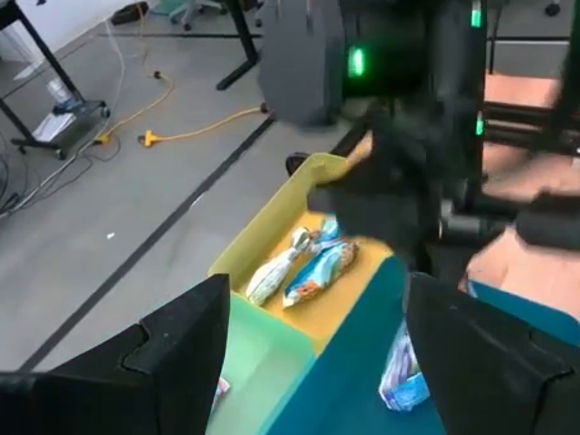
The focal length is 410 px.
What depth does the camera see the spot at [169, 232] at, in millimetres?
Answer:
2038 millimetres from the camera.
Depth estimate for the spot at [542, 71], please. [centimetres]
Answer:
Somewhere near 218.2 centimetres.
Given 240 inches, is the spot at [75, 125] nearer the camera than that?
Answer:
Yes
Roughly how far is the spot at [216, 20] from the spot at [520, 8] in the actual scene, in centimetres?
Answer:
They're about 274.9 centimetres apart.
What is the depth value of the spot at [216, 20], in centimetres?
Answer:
The depth is 416.6 centimetres.
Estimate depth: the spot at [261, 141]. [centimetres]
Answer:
Its depth is about 240.6 centimetres.
